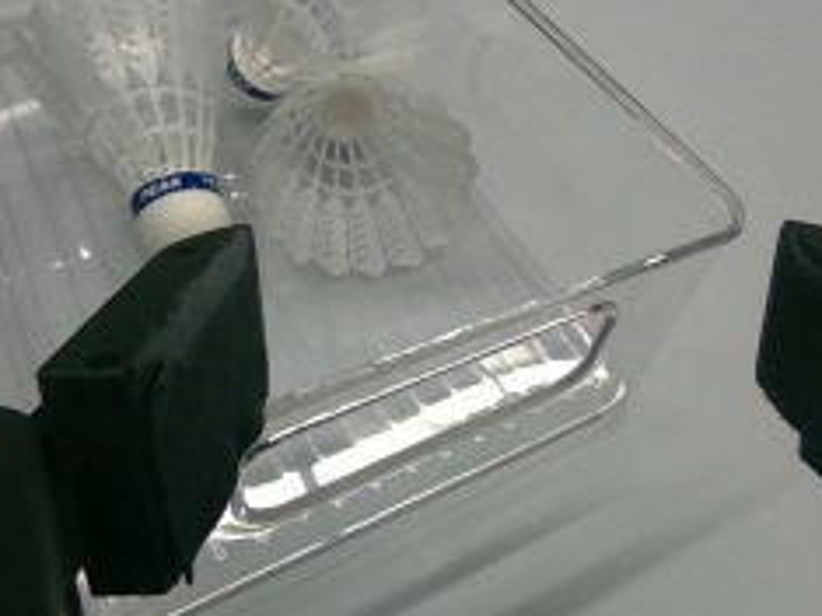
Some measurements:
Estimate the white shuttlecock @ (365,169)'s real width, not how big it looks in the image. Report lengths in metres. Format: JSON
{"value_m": 0.072}
